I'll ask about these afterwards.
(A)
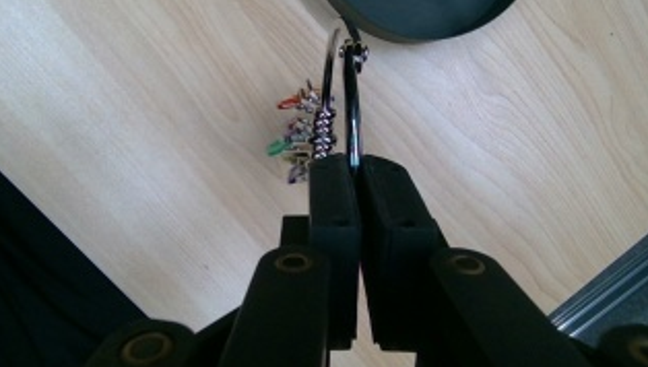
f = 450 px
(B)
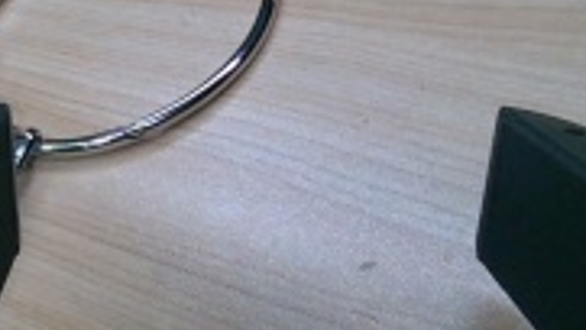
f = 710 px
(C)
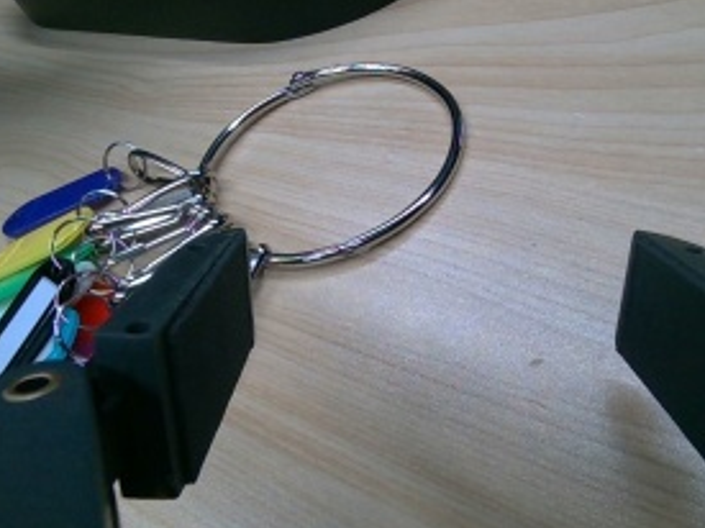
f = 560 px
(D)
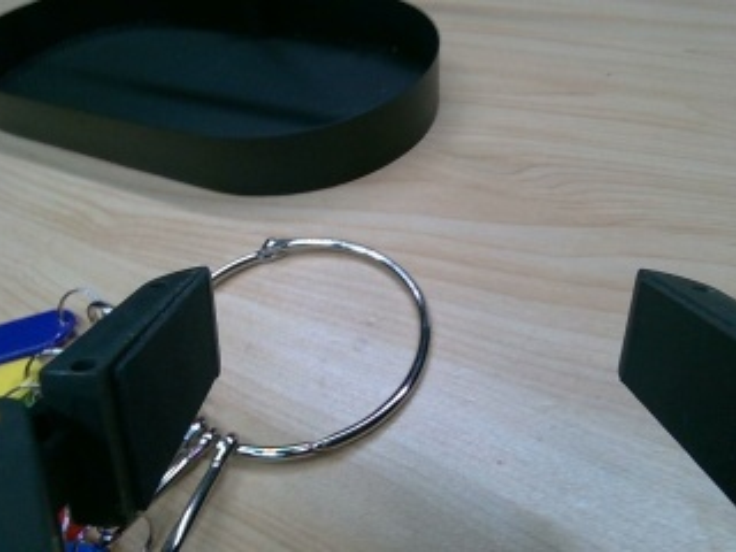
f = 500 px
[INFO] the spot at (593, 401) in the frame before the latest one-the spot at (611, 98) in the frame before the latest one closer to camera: spot at (593, 401) in the frame before the latest one
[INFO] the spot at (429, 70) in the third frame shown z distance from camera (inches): 7.4
